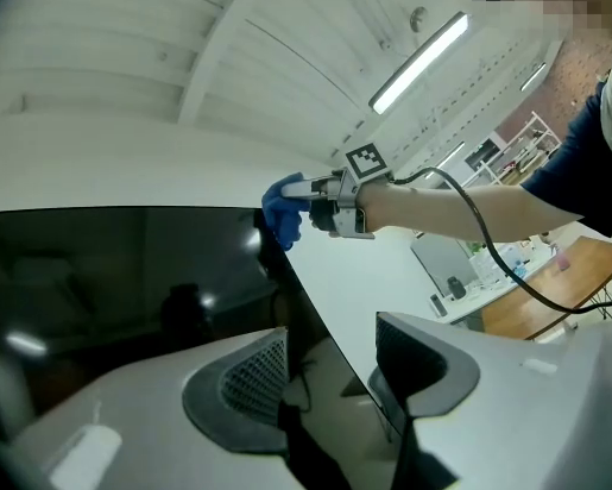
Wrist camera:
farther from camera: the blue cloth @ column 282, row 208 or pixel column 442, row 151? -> Pixel column 442, row 151.
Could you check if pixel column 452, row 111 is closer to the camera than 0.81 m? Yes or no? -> No.
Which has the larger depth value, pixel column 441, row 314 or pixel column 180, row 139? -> Pixel column 441, row 314 is the more distant one.
